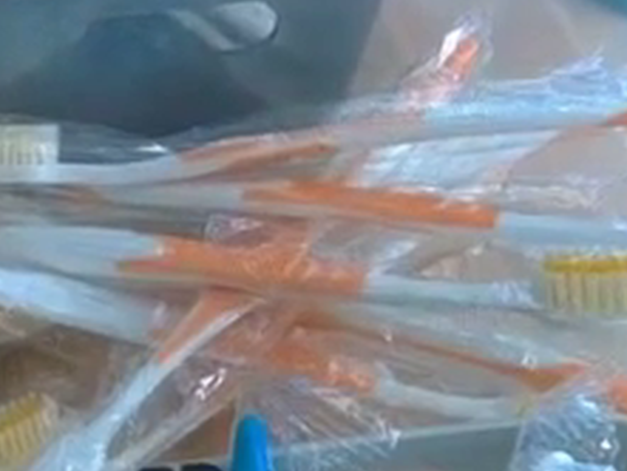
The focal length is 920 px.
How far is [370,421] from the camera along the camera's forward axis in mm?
216

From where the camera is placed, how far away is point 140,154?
240mm

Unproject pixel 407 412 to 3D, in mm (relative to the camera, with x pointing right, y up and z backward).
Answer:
(20, -40, -215)

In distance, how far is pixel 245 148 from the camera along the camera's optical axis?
0.23 meters

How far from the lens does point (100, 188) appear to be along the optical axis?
0.24 metres

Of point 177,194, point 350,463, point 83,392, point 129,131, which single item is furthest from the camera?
point 129,131

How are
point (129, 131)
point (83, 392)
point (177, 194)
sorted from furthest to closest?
point (129, 131) > point (177, 194) > point (83, 392)

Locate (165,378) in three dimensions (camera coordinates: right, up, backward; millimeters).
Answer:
(-34, -33, -208)

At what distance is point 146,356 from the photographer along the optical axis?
21.1 centimetres

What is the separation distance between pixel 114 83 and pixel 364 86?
2.83 inches

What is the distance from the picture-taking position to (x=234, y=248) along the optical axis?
22.2cm

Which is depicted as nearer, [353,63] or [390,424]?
[390,424]

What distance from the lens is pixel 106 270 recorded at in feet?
0.73

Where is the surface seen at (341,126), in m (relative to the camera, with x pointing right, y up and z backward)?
(0.005, 0.026, -0.232)

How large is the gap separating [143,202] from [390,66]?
0.271 ft

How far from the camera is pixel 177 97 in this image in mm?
259

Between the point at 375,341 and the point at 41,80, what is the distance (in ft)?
0.37

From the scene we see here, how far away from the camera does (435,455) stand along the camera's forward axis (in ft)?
0.56

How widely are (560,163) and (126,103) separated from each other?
11.1cm

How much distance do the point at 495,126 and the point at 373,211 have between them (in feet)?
0.11
